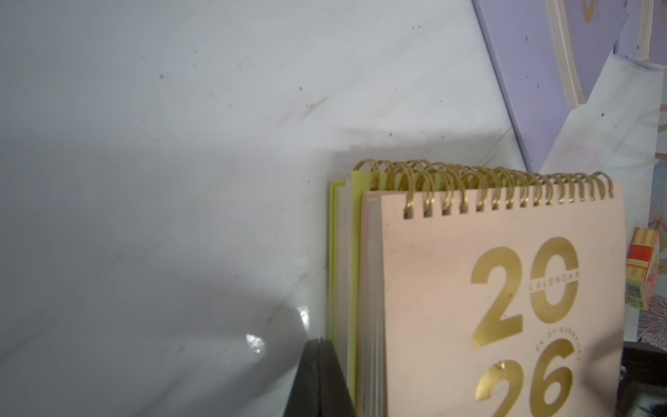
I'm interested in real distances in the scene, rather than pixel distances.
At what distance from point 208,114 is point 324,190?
46 mm

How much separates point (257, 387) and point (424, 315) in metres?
0.062

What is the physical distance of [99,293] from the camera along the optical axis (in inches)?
2.52

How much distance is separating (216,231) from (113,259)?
26 millimetres

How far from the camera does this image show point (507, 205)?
0.104 metres

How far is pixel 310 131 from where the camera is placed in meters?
0.095

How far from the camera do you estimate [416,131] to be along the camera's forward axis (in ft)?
0.414

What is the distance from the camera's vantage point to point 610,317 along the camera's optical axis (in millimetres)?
136

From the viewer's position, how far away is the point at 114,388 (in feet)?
0.220

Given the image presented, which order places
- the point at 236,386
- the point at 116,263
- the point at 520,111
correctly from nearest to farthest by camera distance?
the point at 116,263, the point at 236,386, the point at 520,111

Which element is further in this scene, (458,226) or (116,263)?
(458,226)

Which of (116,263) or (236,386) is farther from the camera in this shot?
(236,386)

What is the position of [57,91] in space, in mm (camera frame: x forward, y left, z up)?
(57, 64, 25)

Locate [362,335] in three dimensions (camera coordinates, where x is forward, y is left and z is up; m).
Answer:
(0.088, -0.010, -0.040)

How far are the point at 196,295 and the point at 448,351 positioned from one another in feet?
0.281

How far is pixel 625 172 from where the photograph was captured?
0.361 m

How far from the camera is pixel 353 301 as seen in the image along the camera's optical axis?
3.51 inches

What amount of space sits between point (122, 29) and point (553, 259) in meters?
0.167

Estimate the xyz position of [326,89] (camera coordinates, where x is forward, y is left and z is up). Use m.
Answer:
(0.097, 0.003, 0.041)

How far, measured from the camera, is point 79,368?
63 millimetres

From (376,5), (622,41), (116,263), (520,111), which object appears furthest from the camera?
(622,41)

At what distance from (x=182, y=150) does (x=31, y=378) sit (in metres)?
0.062
